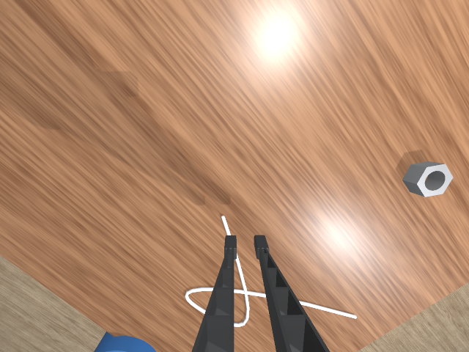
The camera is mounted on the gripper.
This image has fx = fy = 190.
Distance from the fingertips to the nut: 8in.
Checking pixel (x=305, y=253) against pixel (x=245, y=67), the one nearer my gripper is pixel (x=305, y=253).
Aligning the TCP with pixel (x=260, y=212) requires a shift to the right.
